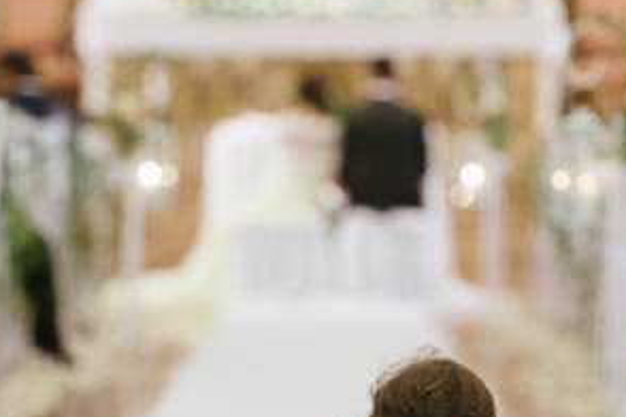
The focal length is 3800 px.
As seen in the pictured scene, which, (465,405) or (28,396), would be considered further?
(28,396)

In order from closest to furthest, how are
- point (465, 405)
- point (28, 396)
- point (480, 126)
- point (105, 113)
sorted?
point (465, 405) < point (28, 396) < point (105, 113) < point (480, 126)

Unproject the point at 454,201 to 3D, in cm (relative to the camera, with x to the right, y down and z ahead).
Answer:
(108, -6, 2886)

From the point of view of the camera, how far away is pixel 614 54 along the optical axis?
27597 mm

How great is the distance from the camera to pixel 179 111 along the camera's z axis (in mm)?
28874

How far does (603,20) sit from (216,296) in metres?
9.58

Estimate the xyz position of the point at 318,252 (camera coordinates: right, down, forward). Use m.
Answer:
(0.04, 0.29, 25.52)

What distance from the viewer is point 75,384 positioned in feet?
58.3

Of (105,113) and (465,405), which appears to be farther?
(105,113)

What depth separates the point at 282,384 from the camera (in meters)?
17.4

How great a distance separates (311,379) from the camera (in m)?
17.6

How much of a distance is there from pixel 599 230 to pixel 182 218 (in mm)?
10670

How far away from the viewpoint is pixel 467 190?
26.3 m

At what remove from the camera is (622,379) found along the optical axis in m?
15.9

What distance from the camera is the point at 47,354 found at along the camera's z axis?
736 inches

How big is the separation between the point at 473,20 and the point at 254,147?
1951mm

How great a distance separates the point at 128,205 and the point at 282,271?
4.25 meters

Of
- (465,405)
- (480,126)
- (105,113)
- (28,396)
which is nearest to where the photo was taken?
(465,405)

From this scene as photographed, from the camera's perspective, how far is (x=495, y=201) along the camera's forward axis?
25.9 metres

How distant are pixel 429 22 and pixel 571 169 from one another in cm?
813

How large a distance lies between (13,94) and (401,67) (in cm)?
984

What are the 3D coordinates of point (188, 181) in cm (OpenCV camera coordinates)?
(-95, -20, 2901)

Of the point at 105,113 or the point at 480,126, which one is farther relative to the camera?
the point at 480,126
